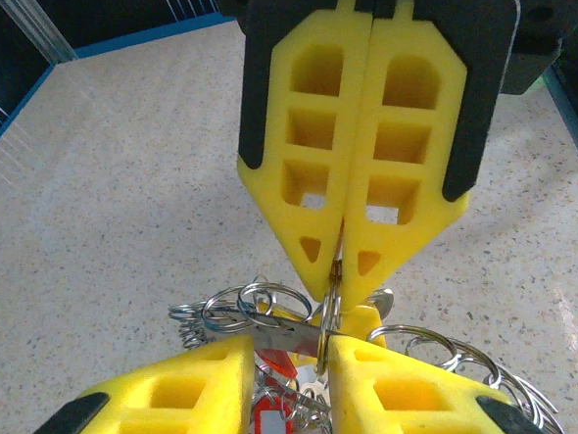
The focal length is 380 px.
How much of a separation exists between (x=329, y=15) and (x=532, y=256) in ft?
0.791

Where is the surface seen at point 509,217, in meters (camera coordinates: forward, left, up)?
(0.271, -0.157, -0.001)

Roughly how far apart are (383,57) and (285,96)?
0.021 m

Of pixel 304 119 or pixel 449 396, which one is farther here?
pixel 304 119

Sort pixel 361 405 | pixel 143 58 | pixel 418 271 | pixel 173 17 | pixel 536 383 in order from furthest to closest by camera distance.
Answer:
pixel 173 17, pixel 143 58, pixel 418 271, pixel 536 383, pixel 361 405

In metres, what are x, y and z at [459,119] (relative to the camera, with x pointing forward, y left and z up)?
(0.076, -0.034, 0.019)

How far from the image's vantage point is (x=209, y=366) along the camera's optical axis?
0.074 m

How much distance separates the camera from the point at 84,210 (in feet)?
1.337

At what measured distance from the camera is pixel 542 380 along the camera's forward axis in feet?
0.688

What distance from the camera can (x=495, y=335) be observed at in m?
0.229

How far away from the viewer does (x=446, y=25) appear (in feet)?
0.239

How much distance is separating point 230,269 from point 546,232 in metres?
0.230

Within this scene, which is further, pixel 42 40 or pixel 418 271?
pixel 42 40

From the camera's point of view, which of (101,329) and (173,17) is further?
(173,17)

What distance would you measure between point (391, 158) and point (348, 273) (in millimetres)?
30

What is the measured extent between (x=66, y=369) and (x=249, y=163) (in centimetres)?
29.9

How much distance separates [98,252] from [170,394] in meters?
0.332

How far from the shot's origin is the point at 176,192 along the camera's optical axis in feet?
1.255

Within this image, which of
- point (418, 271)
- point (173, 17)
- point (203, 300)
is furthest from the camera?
point (173, 17)

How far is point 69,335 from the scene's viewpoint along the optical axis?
31.4 centimetres

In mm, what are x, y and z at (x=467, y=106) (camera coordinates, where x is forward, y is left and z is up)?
(75, -35, 22)

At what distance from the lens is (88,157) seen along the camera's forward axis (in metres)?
0.467

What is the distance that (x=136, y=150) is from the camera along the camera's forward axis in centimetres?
44.7
